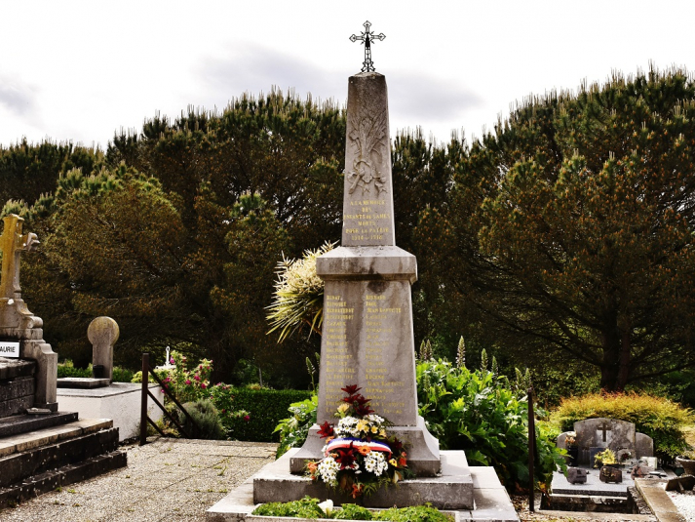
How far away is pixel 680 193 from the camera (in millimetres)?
15509

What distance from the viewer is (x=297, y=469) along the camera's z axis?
5.42 metres

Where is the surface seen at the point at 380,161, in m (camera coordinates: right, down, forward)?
(0.31, -0.93, 5.93)

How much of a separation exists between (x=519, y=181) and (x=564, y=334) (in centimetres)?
503

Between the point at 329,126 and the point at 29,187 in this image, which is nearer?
the point at 329,126

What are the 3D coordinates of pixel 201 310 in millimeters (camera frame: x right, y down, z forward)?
(-4584, 1558, 19748)

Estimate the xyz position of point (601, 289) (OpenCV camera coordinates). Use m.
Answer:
(6.11, 0.68, 15.17)

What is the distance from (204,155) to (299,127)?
10.6 feet

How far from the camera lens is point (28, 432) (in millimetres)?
7208

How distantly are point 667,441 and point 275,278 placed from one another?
979 cm

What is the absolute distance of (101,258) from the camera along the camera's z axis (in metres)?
17.5

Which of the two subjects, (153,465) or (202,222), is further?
(202,222)

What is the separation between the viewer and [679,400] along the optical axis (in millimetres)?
20637

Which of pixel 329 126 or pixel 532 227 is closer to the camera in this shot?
pixel 532 227

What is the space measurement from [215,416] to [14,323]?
4540mm

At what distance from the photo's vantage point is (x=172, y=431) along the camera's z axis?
10.8 m

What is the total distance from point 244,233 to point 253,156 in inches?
153

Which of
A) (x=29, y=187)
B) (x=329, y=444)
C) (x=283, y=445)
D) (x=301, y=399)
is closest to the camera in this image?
(x=329, y=444)

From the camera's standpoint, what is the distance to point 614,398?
13890 mm

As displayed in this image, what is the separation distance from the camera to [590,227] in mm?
14632

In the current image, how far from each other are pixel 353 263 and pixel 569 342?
13.4 meters

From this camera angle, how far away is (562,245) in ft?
51.3

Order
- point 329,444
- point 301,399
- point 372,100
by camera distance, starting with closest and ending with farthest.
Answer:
point 329,444 → point 372,100 → point 301,399
